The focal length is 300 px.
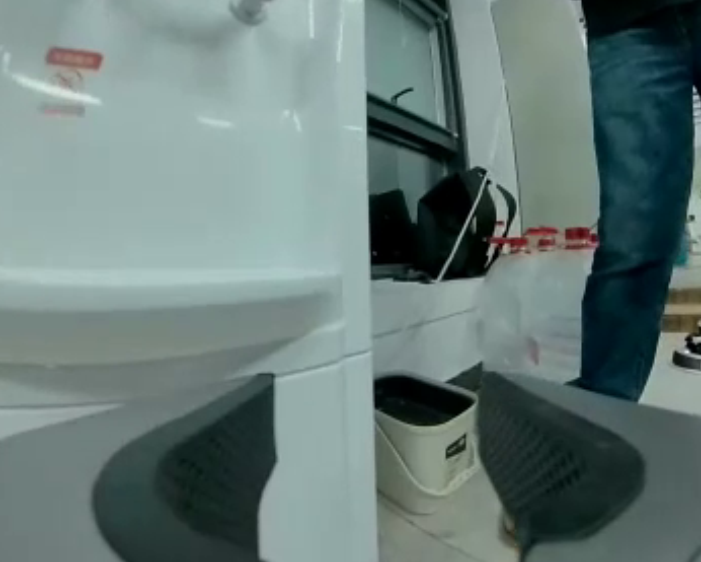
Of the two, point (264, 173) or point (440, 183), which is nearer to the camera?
point (264, 173)

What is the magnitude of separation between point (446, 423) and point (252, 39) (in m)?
0.54

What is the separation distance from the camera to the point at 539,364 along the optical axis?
0.68m

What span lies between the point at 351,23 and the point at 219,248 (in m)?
0.20

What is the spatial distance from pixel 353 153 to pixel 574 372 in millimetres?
719

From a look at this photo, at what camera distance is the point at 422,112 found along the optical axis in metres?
1.27

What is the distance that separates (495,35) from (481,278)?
4.063 ft

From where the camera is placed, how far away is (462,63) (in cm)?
127.8

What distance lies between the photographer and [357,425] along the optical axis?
0.711ft

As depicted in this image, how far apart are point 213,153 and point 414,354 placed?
0.70 m

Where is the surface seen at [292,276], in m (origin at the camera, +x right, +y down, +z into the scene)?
(-0.031, -0.002, 0.162)

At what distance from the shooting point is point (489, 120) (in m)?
1.23

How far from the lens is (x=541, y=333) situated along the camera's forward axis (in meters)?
0.68

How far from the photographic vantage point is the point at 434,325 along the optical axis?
814 millimetres

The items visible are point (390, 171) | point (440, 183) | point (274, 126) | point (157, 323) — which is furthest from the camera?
point (390, 171)

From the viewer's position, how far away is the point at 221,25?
0.16 meters

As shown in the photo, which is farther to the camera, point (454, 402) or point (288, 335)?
point (454, 402)

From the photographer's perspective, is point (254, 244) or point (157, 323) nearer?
point (157, 323)

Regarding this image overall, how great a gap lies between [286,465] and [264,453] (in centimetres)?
11.4

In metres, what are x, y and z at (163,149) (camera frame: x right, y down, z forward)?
(-0.108, -0.071, 0.150)

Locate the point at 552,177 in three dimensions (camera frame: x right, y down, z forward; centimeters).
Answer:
(83.6, -41.0, 106.2)

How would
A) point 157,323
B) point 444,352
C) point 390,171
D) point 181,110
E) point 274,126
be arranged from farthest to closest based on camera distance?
point 390,171
point 444,352
point 274,126
point 181,110
point 157,323

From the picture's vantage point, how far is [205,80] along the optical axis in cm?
15.9
